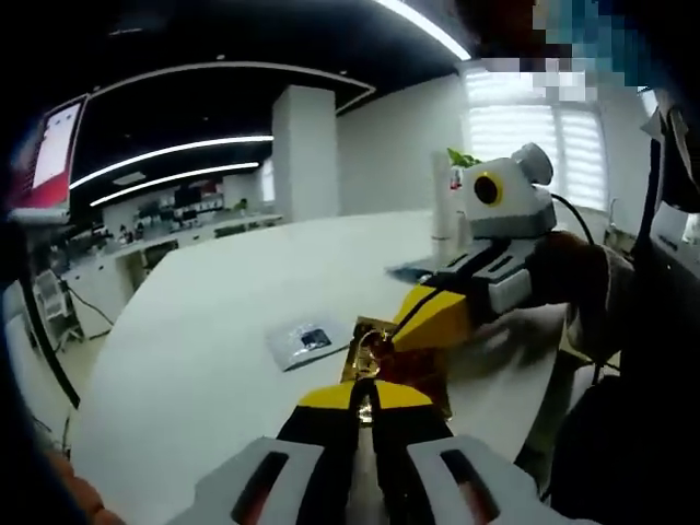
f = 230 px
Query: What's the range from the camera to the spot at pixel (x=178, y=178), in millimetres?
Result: 3856 mm
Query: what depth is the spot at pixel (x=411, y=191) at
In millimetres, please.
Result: 2951 mm
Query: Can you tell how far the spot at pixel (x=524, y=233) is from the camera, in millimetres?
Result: 142 mm
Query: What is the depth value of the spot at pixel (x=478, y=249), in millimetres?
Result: 175 mm
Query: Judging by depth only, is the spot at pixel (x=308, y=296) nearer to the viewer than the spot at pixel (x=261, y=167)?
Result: Yes
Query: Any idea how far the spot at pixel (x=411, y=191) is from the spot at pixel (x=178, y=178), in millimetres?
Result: 5215 mm
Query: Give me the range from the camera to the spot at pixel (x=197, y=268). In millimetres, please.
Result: 439 mm
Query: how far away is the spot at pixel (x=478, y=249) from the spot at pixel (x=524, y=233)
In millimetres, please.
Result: 43 mm
